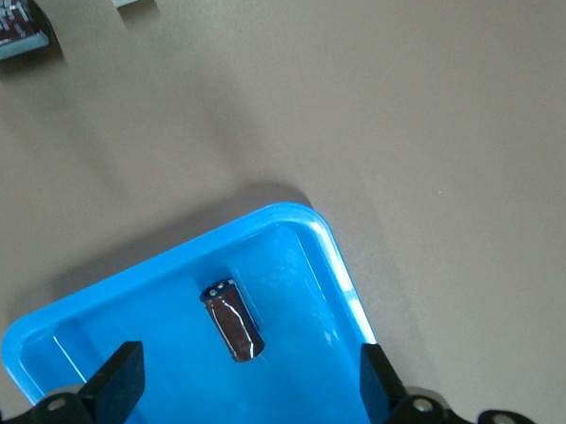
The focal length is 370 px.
[request] Distance and direction, both horizontal and vertical, from the gripper's aim to the tray at [158, 262]?
[reply] Left by 0.072 meters, up by 0.026 meters.
[request] What about the capacitor at [233, 319], within 0.3 meters of the jaw tips? Write 1 for yes and 0 for no.
[reply] 1
[request] find the forward offset of the tray at [158, 262] from the fingertips along the approach axis
[reply] Roughly 0.098 meters.
